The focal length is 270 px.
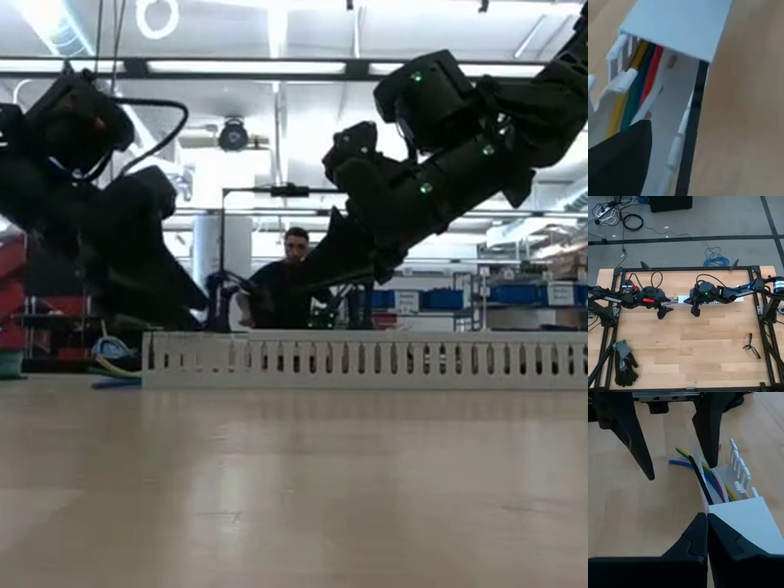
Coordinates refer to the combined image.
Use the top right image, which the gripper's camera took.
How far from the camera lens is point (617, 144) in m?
0.085

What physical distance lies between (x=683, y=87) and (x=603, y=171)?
11.7cm

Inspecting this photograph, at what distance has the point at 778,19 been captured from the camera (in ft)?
0.782

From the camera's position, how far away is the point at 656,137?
0.162 metres

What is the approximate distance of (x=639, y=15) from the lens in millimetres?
140

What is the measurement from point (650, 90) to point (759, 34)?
0.110m

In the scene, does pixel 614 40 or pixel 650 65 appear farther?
pixel 614 40

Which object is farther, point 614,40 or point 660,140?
point 614,40

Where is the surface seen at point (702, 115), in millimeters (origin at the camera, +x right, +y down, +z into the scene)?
(11, 11, 175)

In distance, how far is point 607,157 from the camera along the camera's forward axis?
0.247 feet

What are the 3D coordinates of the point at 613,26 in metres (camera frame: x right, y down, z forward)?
(-0.052, -0.052, 0.201)

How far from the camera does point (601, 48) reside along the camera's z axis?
188mm

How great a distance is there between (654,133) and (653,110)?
0.051 ft

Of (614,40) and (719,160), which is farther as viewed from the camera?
(614,40)

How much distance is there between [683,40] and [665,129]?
0.057m

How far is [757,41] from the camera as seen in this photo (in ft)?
0.718

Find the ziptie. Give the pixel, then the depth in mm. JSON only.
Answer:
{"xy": [688, 140], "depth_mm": 115}

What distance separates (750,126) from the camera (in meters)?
0.176
